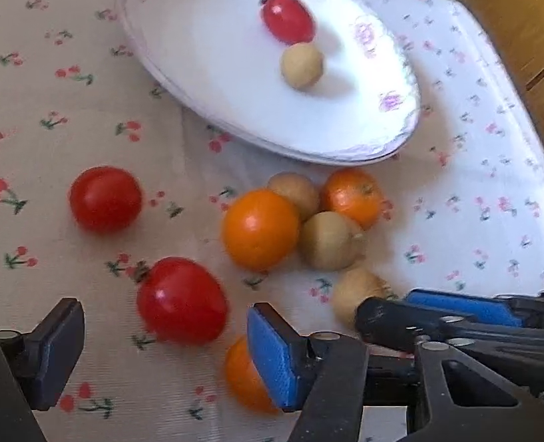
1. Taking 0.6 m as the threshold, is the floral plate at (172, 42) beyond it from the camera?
no
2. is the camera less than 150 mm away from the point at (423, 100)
no
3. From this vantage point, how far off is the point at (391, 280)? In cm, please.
The depth is 25.5 cm.
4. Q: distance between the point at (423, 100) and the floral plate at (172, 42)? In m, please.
roughly 0.191 m
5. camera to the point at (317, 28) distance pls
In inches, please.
That's 12.4 in.
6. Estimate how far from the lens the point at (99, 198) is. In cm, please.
17.7 cm, roughly.
